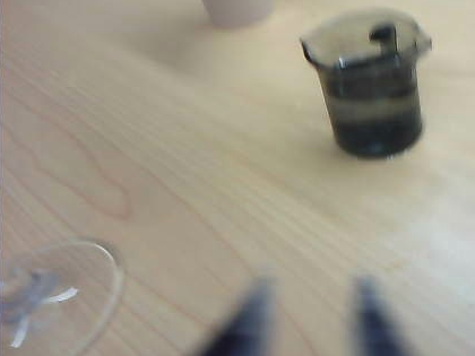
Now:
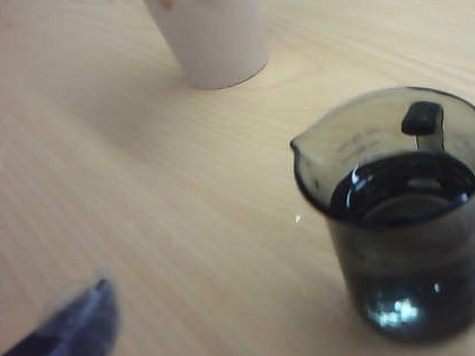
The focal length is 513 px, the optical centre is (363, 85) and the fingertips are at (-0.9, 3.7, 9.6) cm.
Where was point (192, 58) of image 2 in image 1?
[220, 4]
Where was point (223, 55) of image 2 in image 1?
[243, 3]
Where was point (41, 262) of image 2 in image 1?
[124, 132]
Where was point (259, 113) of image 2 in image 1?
[269, 44]
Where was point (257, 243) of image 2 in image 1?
[273, 117]
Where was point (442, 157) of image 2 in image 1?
[395, 54]
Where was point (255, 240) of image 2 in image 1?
[271, 115]
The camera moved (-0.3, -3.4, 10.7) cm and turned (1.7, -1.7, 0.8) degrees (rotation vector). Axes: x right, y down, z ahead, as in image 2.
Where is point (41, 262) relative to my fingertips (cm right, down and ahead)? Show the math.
In image 1: (124, 132)
Lens distortion: small
Without the rotation = (124, 132) rotated by (-1.7, 1.7, -0.8) degrees = (142, 150)
Parallax in y = 150 - 262 = -112 px
Pixels from centre = 150 - 85 = 65 px
Depth = (focal length × move down - pixels from centre × move ahead) / parallax = (513 × (-3.4) - 65 × 10.7) / (-112) = (-1744.2 - 695.5) / (-112) = -2439.7 / (-112) = 21.8 cm
Right of the camera = (x - centre x) × depth / focal length = (41 - 363) × 21.8 / 513 = -13.7 cm
Down from the camera = (y - centre y) × depth / focal length = (262 - 85) × 21.8 / 513 = 7.5 cm
Offset = (right, down, depth) - fingertips = (-13.7, 7.5, 21.8) - (-0.9, 3.7, 9.6) = (-12.8, 3.8, 12.2) cm
Between the fingers? no
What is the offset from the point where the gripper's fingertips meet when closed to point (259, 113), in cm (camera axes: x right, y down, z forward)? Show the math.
In image 1: (269, 44)
Lens distortion: small
Without the rotation = (269, 44) rotated by (-1.7, 1.7, -0.8) degrees = (284, 61)
Parallax in y = 61 - 113 = -52 px
Pixels from centre = 61 - 85 = -24 px
Depth = (focal length × move down - pixels from centre × move ahead) / parallax = (513 × (-3.4) - (-24) × 10.7) / (-52) = (-1744.2 - (-256.8)) / (-52) = -1487.4 / (-52) = 28.6 cm
Right of the camera = (x - centre x) × depth / focal length = (259 - 363) × 28.6 / 513 = -5.8 cm
Down from the camera = (y - centre y) × depth / focal length = (113 - 85) × 28.6 / 513 = 1.6 cm
Offset = (right, down, depth) - fingertips = (-5.8, 1.6, 28.6) - (-0.9, 3.7, 9.6) = (-4.9, -2.1, 19.0) cm
Between the fingers? no
